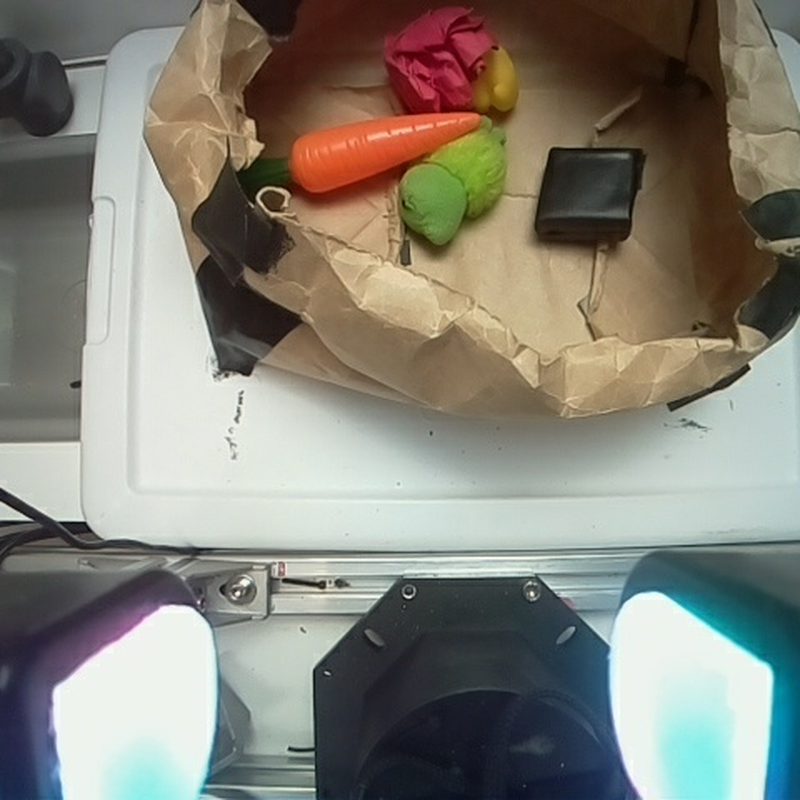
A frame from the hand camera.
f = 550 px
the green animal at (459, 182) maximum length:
6.4 cm.
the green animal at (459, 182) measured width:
3.8 cm.
